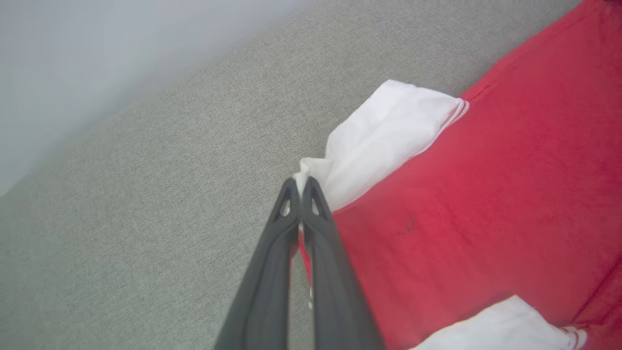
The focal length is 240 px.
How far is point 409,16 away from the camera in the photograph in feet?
0.963

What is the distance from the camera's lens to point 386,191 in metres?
0.221

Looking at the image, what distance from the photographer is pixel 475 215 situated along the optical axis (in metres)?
0.211

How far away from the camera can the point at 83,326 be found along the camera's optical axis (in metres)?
0.209

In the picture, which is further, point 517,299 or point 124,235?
point 124,235

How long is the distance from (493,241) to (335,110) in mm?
191

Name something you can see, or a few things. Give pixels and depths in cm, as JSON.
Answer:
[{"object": "pale wall", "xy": [96, 59], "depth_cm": 34.6}]

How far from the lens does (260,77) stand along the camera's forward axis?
0.287 meters

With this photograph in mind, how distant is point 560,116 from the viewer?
0.232 m

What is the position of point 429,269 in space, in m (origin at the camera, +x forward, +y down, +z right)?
(0.201, 0.088, 0.100)

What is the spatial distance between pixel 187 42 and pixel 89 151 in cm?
23.2

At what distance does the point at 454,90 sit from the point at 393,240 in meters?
0.172

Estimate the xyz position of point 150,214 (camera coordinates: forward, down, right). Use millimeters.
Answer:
(239, 48, -163)

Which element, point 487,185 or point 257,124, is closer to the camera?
point 487,185

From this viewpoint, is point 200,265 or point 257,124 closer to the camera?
point 200,265

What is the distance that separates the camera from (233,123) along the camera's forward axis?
26.6cm

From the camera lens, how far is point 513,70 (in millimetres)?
251

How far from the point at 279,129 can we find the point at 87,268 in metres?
0.238
